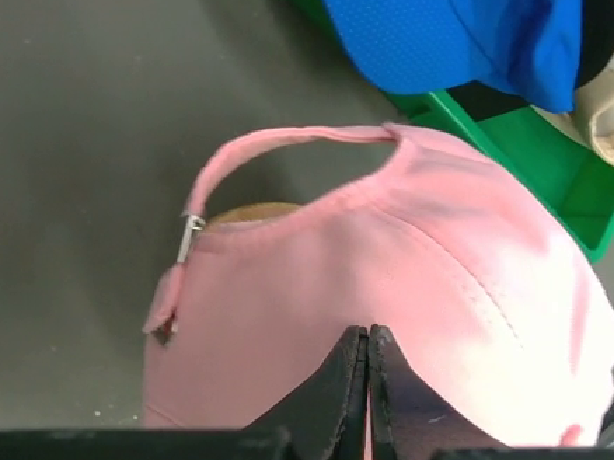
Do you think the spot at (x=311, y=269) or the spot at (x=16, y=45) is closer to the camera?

the spot at (x=311, y=269)

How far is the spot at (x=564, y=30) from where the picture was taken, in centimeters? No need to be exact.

31 cm

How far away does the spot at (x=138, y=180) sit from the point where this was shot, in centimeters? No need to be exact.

34 cm

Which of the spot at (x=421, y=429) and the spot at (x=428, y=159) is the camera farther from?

the spot at (x=428, y=159)

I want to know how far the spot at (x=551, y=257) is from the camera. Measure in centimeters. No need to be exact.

17 cm

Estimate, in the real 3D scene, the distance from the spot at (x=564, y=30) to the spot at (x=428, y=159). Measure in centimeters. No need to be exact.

20 cm

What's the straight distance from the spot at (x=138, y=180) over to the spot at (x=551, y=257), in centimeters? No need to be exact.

25 cm

